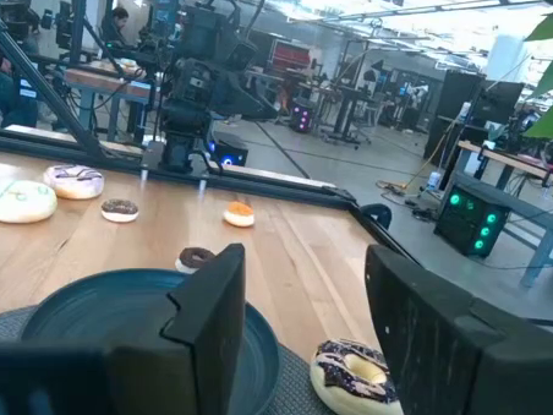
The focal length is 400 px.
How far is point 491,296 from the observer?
2.703m

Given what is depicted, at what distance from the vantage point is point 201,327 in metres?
0.065

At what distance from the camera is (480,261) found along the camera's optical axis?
3.263 m

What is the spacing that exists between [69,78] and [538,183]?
351.2 centimetres

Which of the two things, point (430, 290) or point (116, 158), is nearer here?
point (430, 290)

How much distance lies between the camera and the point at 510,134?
11.807 feet

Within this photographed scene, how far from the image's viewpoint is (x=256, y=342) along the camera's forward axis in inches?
14.30

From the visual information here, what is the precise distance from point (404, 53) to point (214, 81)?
4527 mm

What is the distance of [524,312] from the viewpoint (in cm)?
261.7

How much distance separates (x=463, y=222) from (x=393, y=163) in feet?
4.554

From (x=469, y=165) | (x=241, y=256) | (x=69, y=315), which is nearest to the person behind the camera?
(x=241, y=256)

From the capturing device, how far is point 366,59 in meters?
4.534

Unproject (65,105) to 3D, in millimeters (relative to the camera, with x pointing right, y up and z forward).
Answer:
(-357, 172, 654)

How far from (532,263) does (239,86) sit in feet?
11.166

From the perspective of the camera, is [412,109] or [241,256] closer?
[241,256]

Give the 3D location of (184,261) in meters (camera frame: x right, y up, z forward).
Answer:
(-0.109, -0.063, 0.466)

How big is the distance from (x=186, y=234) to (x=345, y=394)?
32.1cm

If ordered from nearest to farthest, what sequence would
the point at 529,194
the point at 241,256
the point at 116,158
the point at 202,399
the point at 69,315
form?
the point at 202,399 → the point at 241,256 → the point at 69,315 → the point at 116,158 → the point at 529,194

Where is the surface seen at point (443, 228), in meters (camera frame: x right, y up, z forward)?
(1.498, -0.186, 3.614)

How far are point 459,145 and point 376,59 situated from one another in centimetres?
140.2

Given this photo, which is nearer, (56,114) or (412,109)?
(56,114)

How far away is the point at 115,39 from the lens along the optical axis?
2.170 meters

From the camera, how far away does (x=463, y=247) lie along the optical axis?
339.6 centimetres
